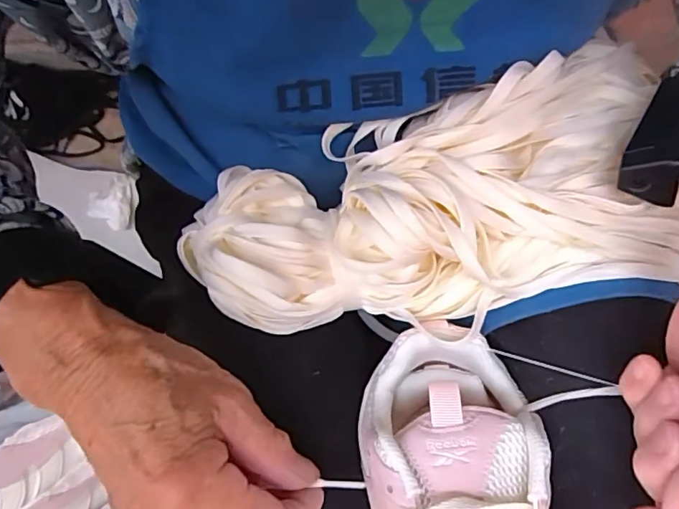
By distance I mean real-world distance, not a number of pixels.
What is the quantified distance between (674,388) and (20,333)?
0.880 ft

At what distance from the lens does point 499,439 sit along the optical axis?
0.810 ft

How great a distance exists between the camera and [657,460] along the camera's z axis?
0.200 m

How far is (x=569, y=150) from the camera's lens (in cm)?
29.2

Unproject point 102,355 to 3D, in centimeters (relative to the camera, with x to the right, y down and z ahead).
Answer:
(-9.6, 4.1, 22.4)

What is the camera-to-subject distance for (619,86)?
1.044 feet

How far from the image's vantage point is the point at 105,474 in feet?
0.726

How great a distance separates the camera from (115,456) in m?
0.212

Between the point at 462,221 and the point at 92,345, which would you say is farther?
the point at 462,221

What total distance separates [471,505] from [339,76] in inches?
8.87

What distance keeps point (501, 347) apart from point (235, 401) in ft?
0.485

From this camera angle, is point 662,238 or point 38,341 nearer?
point 38,341

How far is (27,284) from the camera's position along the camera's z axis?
231 millimetres

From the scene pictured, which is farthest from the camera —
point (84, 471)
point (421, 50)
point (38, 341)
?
point (84, 471)

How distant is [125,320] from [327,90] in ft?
0.521

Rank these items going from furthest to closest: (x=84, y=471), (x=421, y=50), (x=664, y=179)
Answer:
(x=84, y=471) > (x=421, y=50) > (x=664, y=179)

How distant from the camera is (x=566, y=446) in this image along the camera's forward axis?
9.86 inches

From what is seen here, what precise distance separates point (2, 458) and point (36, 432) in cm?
2.5

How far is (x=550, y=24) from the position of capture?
27.8 cm

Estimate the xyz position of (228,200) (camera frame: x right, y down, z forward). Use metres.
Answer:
(-0.061, -0.030, 0.298)

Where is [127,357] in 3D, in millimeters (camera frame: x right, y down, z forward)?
(-87, 42, 225)

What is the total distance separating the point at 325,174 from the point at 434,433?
176 millimetres

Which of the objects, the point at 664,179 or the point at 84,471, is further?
the point at 84,471
